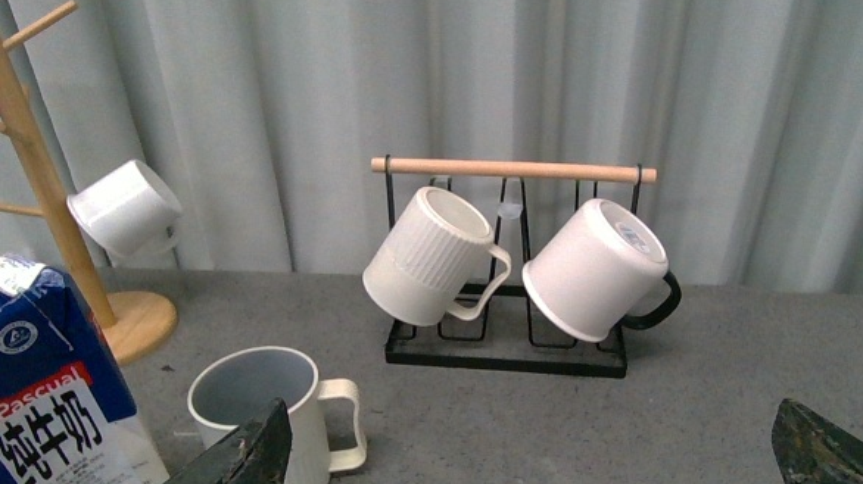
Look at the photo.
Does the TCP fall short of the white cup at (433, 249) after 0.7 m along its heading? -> no
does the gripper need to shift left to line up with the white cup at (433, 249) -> yes
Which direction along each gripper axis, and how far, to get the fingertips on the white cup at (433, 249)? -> 0.040 m to the left; 0.145 m down; 0.348 m forward
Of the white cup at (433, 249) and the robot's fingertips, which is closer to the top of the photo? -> the white cup at (433, 249)
